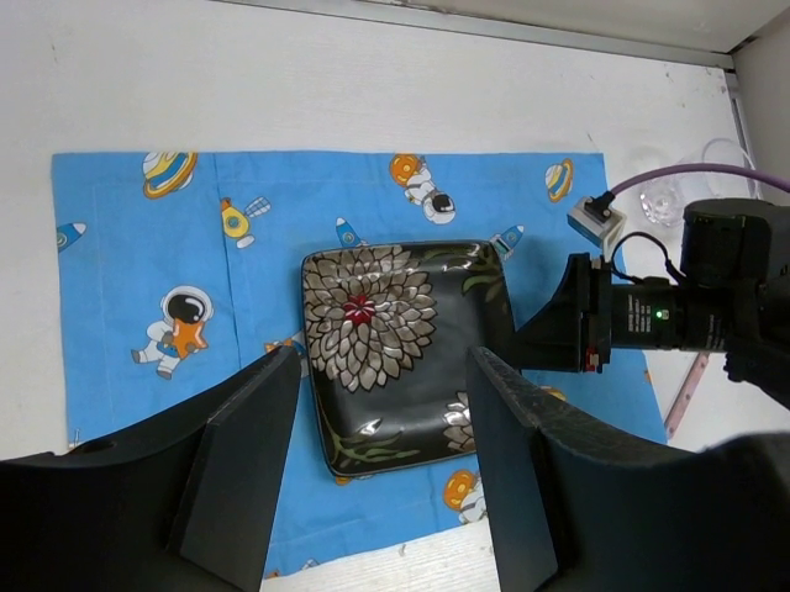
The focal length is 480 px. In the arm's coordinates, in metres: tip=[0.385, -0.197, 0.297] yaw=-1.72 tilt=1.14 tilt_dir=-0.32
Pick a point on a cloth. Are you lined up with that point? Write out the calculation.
Cloth: at (185, 246)
Spot straight below the gripper: (281, 390)
Error right in the picture ≈ -0.083 m
Error up in the picture ≈ 0.118 m
Picture right, in the arm's axes = (cos(yaw), sin(yaw)) = (cos(-1.72), sin(-1.72)) = (-0.149, -0.989)
Picture up, in the arm's axes = (-sin(yaw), cos(yaw)) = (0.989, -0.149)
Move = error right × picture right + error up × picture up = -0.083 × (-0.149, -0.989) + 0.118 × (0.989, -0.149) = (0.129, 0.065) m
Target = tip + move = (0.385, -0.197) + (0.129, 0.065) = (0.514, -0.132) m
Distance to move = √(0.129² + 0.065²) = 0.144 m
Lined up (within 0.02 m)? 0.144 ≥ 0.02, so no
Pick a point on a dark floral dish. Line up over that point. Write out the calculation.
Dark floral dish: at (396, 313)
Spot straight below the gripper: (281, 390)
Error right in the picture ≈ 0.100 m
Error up in the picture ≈ 0.069 m
Picture right, in the arm's axes = (cos(yaw), sin(yaw)) = (cos(-1.72), sin(-1.72)) = (-0.149, -0.989)
Picture up, in the arm's axes = (-sin(yaw), cos(yaw)) = (0.989, -0.149)
Move = error right × picture right + error up × picture up = 0.100 × (-0.149, -0.989) + 0.069 × (0.989, -0.149) = (0.053, -0.109) m
Target = tip + move = (0.385, -0.197) + (0.053, -0.109) = (0.438, -0.306) m
Distance to move = √(0.053² + (-0.109)²) = 0.121 m
Lined up before the move (within 0.02 m)? 0.121 ≥ 0.02, so no
